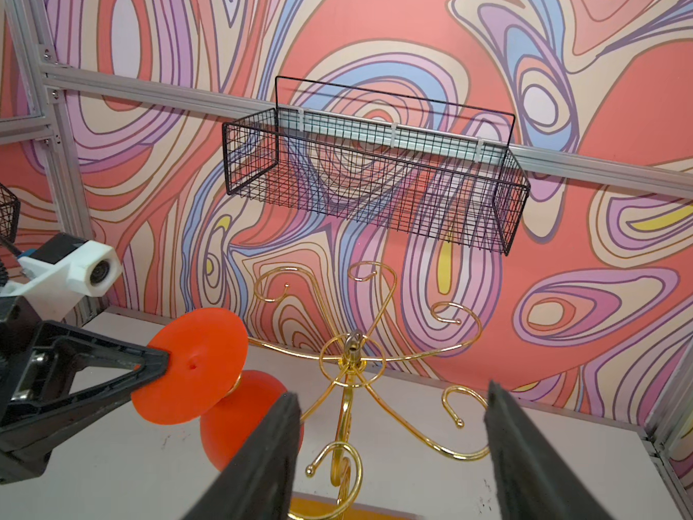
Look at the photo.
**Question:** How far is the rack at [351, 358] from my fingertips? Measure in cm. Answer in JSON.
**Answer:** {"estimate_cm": 22.1}

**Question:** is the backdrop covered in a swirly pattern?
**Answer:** Yes, colourful swirls

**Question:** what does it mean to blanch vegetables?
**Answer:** Boil briefly, then chill in ice water

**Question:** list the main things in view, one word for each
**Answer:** basket, stand, gripper, disc, camera, table, frame

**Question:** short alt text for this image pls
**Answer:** Robot gripper with red disc beside gold stand

